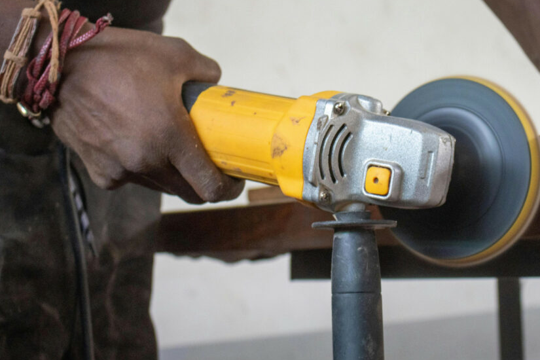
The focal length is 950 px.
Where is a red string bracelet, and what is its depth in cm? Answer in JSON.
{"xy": [54, 63], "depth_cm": 62.7}
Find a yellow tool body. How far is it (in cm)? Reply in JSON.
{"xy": [323, 146], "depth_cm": 58.3}
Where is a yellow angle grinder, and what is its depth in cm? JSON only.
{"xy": [389, 159], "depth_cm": 56.5}
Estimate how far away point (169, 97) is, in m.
0.64
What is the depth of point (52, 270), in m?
0.81
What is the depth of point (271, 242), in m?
0.88
